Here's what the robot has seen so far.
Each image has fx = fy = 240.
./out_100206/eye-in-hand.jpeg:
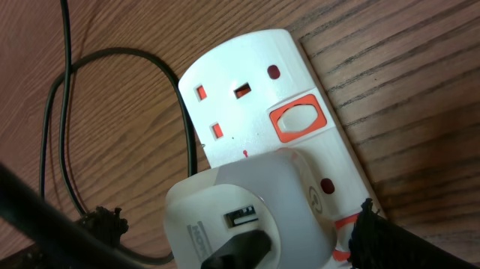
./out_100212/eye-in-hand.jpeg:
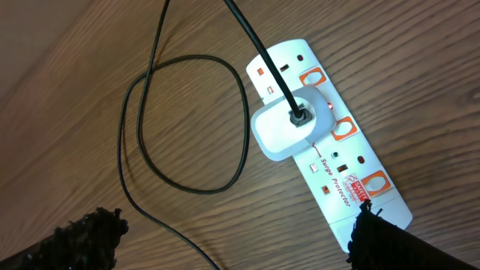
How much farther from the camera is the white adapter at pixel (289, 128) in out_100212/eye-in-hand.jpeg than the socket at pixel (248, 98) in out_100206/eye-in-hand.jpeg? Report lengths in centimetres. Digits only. 8.8
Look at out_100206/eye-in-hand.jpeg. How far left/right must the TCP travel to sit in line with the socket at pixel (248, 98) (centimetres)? right 0.5
